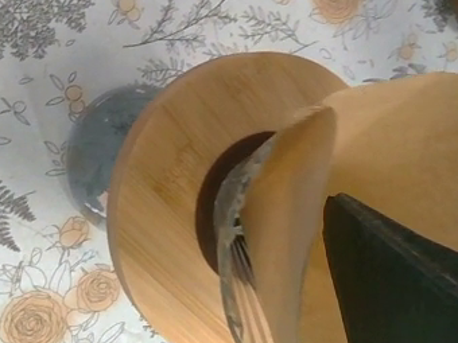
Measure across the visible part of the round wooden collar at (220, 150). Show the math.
Physical size ≈ 10.6 cm
Edges: (154, 328), (257, 52)
Size in pixels = √((257 - 154)² + (328 - 52)²) = 295 px
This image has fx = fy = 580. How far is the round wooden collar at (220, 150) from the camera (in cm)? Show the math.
Depth = focal length · physical size / size in pixels = 580 · 10.6 / 295 = 20.8 cm
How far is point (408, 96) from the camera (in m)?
0.143
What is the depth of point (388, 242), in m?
0.107
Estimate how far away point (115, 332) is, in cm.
35.4
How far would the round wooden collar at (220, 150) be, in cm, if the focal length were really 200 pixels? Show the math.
Depth = focal length · physical size / size in pixels = 200 · 10.6 / 295 = 7.2 cm
